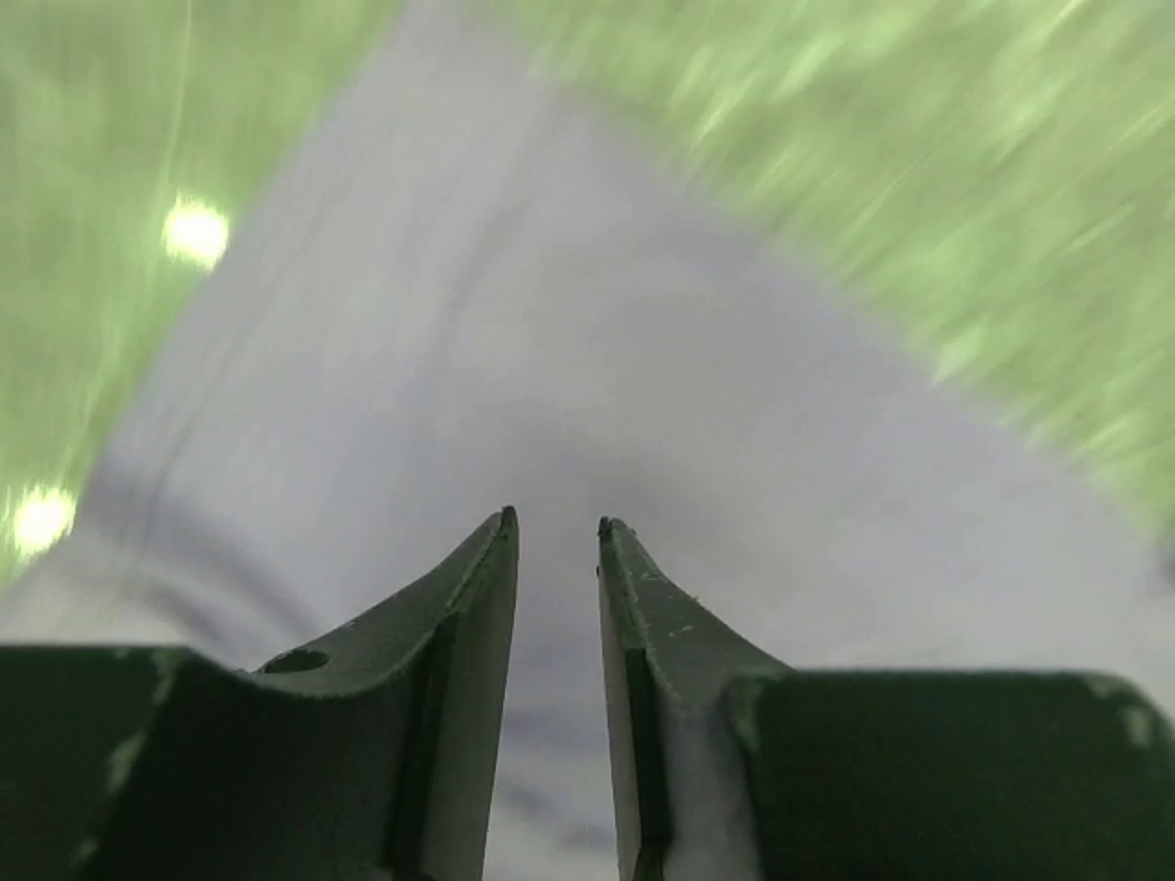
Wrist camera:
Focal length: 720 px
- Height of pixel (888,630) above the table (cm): 0.0
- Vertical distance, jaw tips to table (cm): 10.4
